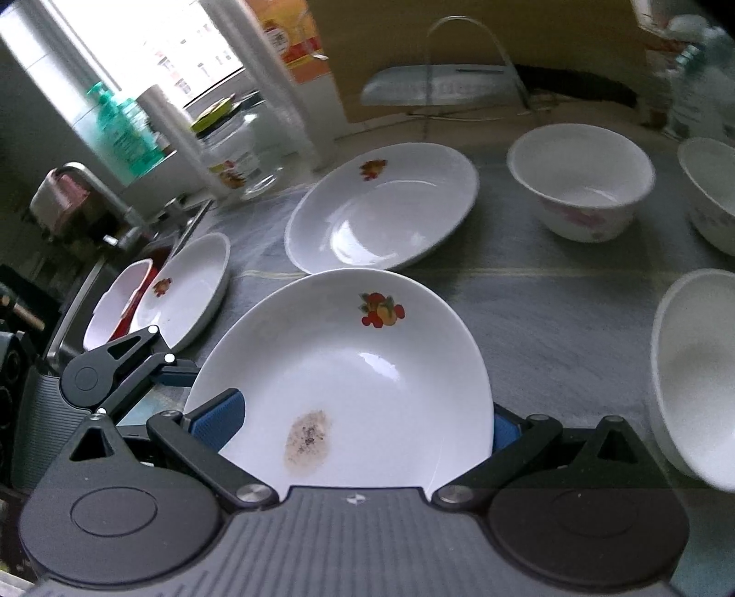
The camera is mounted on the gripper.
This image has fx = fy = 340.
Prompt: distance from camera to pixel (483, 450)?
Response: ~9.9 cm.

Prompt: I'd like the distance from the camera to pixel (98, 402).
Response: ~16.2 cm.

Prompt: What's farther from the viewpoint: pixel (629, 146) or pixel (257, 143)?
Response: Pixel (257, 143).

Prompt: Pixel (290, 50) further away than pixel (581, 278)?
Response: Yes.

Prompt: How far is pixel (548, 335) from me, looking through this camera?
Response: ~18.6 cm.

